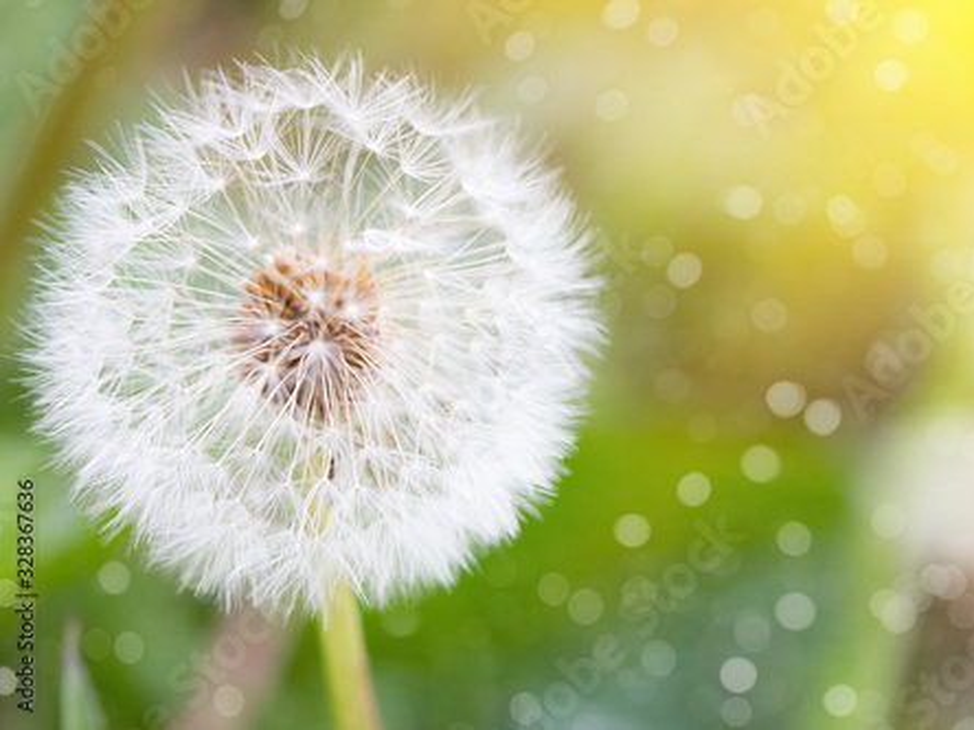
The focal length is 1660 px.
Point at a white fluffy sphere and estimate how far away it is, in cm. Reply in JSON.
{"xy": [314, 334], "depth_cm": 12.9}
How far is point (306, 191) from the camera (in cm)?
13.5
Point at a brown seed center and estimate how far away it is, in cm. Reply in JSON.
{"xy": [310, 332], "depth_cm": 13.0}
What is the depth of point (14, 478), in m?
0.156
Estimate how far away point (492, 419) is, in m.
0.136
